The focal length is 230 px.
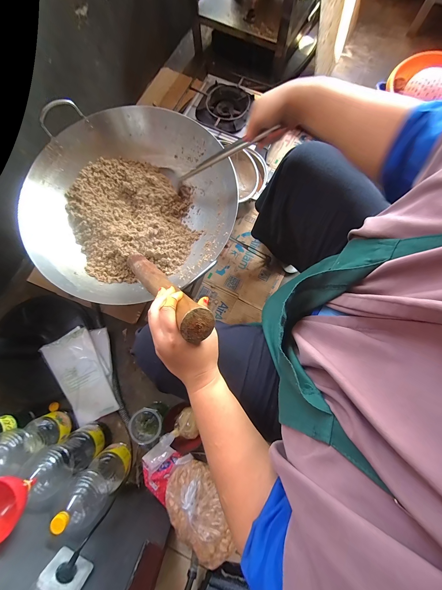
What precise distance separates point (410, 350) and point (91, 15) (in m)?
1.281

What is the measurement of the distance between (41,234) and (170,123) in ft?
1.617

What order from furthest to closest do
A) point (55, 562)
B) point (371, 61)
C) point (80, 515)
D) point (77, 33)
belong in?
point (371, 61), point (77, 33), point (80, 515), point (55, 562)

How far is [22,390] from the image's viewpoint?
78.8cm

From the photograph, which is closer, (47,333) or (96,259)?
(96,259)

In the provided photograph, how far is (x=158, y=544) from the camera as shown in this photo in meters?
0.607

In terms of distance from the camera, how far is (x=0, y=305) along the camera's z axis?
0.872 meters

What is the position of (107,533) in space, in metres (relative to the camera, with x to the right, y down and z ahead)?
(-0.280, 0.587, 0.556)

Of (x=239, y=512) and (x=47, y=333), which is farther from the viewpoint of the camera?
(x=47, y=333)

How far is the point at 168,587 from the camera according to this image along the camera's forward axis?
587 millimetres

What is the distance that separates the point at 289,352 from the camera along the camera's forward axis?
0.816 ft

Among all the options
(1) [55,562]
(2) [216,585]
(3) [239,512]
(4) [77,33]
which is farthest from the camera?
(4) [77,33]

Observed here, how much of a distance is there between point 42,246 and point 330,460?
0.757 meters

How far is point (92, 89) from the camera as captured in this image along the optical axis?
849mm

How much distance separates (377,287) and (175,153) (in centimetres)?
75.6

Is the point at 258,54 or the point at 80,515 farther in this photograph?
the point at 258,54

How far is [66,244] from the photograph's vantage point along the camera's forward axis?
66.9 cm

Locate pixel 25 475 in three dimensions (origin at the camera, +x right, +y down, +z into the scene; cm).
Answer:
(-49.1, 45.2, 56.7)

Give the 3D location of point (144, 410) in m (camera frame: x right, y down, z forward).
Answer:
(-0.221, 0.332, 0.651)

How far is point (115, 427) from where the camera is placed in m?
0.763

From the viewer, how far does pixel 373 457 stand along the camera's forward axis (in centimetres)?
14.4

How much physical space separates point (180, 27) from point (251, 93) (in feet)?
1.592

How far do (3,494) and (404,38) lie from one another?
2292 millimetres
